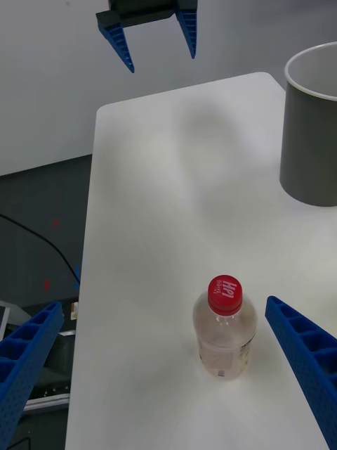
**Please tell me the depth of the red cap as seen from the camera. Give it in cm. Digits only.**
23.9

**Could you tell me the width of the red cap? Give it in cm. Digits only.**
2.9

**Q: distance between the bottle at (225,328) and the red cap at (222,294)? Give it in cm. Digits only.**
4.3

